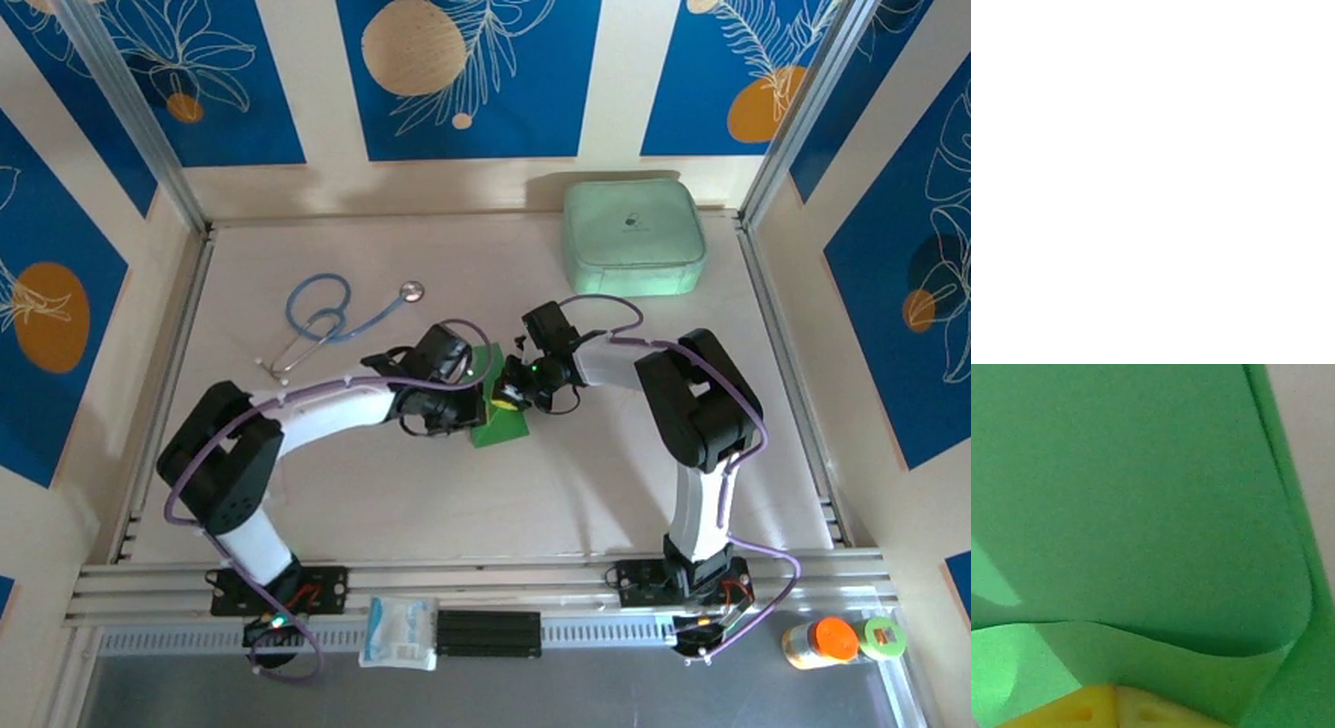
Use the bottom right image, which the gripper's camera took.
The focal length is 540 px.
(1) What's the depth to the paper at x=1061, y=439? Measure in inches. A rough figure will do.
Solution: 3 inches
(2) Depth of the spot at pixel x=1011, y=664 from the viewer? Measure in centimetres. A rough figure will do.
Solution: 11 centimetres
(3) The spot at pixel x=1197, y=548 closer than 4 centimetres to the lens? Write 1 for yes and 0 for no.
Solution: 0
